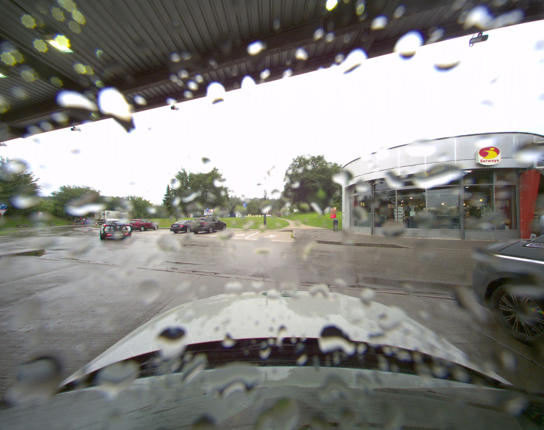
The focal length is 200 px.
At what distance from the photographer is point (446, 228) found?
11.5 metres

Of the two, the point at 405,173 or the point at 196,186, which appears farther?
the point at 196,186

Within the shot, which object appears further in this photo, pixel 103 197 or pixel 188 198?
pixel 103 197

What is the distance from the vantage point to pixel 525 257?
235cm

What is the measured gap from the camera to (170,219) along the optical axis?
42.5m

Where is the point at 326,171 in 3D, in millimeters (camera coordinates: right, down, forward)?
(10380, -8617, 42055)

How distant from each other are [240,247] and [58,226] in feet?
206

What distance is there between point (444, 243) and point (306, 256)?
23.5 ft

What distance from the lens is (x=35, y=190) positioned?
4463cm

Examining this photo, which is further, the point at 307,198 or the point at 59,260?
the point at 307,198

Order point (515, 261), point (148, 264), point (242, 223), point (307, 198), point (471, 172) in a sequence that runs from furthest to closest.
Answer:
point (307, 198) → point (242, 223) → point (471, 172) → point (148, 264) → point (515, 261)

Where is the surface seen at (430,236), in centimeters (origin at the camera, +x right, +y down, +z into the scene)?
(875, 125, 1152)

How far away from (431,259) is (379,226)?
7366 mm

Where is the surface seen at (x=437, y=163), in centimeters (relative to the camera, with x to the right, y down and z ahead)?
(879, -268, 1109)

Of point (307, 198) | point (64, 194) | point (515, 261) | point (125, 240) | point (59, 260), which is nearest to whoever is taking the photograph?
point (515, 261)

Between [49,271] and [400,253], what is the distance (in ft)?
38.2

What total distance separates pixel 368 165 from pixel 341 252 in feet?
26.3

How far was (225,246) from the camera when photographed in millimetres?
10635

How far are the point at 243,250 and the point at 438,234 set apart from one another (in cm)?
1077

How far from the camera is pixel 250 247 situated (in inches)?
391

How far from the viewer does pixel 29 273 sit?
564 cm

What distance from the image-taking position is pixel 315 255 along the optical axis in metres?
7.54

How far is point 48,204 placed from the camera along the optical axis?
49.4 m
